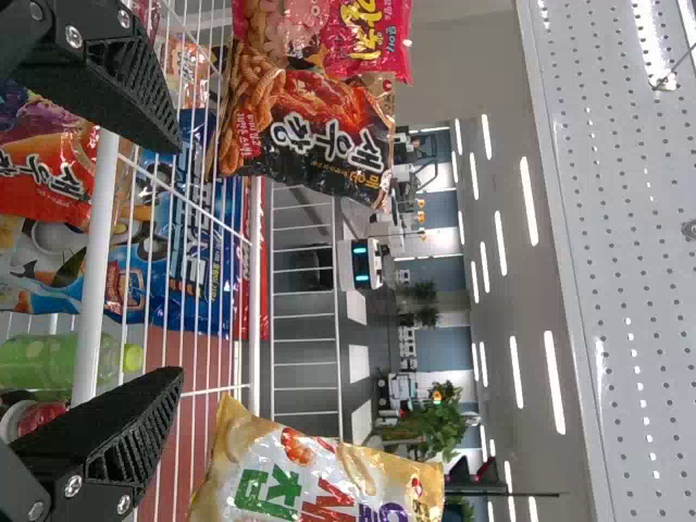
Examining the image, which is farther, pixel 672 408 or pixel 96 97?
pixel 672 408

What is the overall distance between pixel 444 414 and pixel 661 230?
23.438ft

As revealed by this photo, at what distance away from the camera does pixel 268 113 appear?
1.459 ft

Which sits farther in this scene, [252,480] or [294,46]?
[294,46]

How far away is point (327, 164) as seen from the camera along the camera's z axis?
470mm

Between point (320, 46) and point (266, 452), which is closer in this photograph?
point (266, 452)

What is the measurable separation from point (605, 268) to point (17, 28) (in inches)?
19.50

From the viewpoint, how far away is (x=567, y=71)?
503 millimetres

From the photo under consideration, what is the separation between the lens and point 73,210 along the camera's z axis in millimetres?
407

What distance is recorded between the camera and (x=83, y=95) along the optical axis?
4.65 inches

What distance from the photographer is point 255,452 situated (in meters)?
0.36

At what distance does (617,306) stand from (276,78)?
0.43 metres

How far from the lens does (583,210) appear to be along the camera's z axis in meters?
0.47

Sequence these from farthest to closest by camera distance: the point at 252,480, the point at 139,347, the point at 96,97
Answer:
the point at 139,347 → the point at 252,480 → the point at 96,97

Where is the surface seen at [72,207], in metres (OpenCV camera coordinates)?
(-0.268, -0.049, 0.406)

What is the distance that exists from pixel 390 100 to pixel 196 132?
0.767ft

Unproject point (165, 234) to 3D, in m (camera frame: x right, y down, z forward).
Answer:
(-0.205, -0.027, 0.469)

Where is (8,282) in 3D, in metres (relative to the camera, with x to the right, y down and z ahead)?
(-0.359, 0.025, 0.442)

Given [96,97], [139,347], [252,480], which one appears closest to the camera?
[96,97]

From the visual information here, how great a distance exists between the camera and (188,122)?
1.650ft

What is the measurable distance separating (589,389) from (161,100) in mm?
452

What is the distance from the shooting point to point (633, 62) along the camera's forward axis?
49.2 cm

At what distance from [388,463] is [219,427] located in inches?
6.49
